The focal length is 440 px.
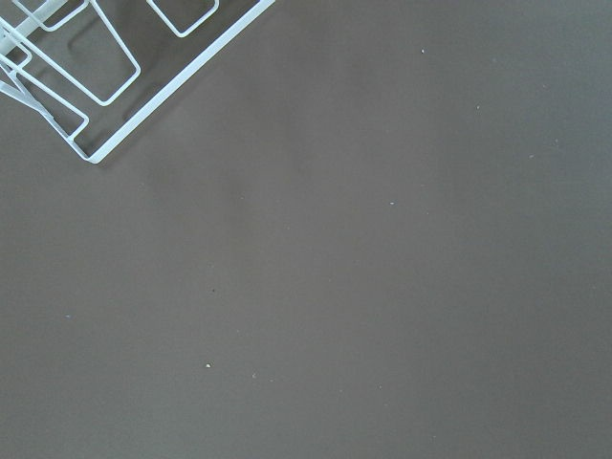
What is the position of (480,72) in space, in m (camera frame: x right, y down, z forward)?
(0.146, -0.134, 0.372)

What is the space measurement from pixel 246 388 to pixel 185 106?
24.0 centimetres

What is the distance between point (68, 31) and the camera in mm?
383

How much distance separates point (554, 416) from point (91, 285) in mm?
390

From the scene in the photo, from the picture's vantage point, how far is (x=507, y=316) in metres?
0.359

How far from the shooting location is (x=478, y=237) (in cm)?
36.3

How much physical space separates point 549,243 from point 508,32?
18.0cm

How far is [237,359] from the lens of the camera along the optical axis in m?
0.362

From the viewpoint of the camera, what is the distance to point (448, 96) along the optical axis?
1.218 feet

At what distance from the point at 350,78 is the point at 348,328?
0.681 feet

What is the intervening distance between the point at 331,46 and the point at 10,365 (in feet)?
1.240

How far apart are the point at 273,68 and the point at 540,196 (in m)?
0.246

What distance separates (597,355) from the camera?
35.5 cm

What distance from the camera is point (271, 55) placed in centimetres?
37.7

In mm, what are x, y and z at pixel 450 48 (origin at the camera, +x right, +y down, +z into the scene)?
(121, -155, 374)

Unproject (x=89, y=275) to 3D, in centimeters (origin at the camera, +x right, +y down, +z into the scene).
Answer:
(-18.0, 3.6, 36.9)

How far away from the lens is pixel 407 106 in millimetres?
371

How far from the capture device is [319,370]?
1.180 ft
